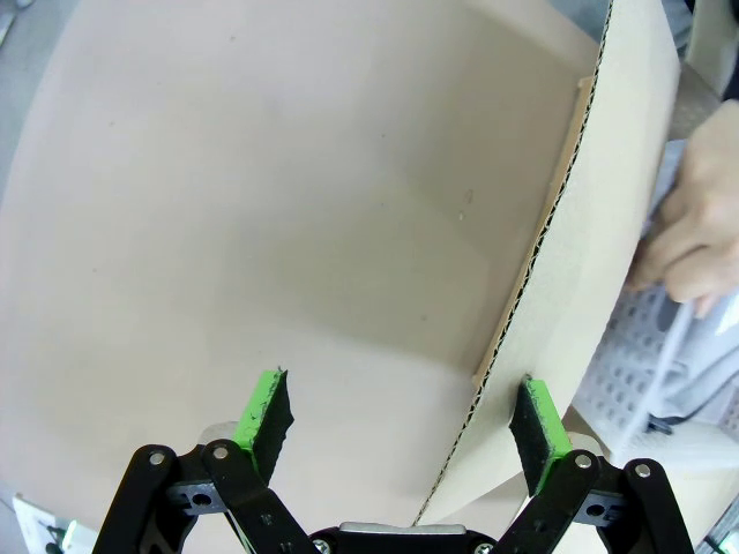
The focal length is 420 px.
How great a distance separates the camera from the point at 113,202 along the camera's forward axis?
24.1cm

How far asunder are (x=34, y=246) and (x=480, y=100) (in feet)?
1.115

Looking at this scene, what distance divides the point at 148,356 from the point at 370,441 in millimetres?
182

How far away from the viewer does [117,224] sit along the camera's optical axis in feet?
0.804

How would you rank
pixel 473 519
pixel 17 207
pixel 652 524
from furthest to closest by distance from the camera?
pixel 473 519 → pixel 17 207 → pixel 652 524

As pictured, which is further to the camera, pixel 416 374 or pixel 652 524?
pixel 416 374

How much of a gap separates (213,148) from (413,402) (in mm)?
234

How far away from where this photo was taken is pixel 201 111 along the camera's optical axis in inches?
9.40

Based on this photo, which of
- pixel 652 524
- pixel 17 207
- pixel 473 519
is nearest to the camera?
pixel 652 524

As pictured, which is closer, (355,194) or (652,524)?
(652,524)

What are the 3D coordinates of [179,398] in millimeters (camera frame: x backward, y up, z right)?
(-281, -86, -141)

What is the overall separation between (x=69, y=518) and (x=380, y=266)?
0.388 metres

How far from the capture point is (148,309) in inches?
10.32

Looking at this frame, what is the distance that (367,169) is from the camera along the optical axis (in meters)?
0.267

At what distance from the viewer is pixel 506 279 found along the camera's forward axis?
0.304 meters

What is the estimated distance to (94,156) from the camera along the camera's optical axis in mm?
231

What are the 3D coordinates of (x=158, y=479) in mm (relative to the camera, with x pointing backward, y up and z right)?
(-86, -48, -52)

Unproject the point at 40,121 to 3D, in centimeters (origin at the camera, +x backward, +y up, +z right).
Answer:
(-21.5, 11.5, -23.3)

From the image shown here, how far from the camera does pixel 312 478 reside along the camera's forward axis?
317mm

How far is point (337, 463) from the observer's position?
1.040 feet

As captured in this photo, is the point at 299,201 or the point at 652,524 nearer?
the point at 652,524

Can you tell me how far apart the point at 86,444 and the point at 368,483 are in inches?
9.63

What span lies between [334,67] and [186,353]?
0.219 metres
